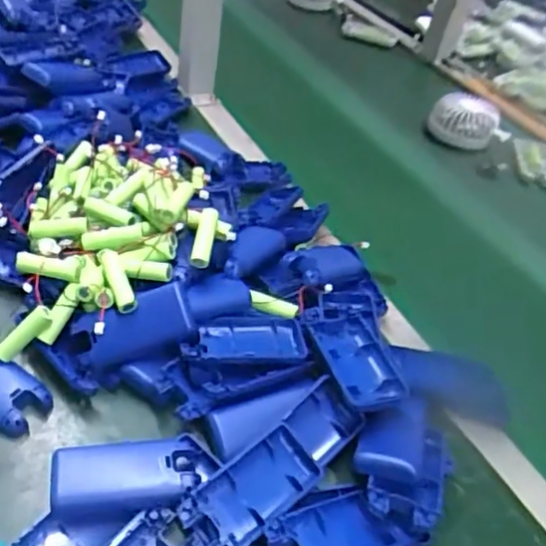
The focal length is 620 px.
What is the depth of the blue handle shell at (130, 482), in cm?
40.5
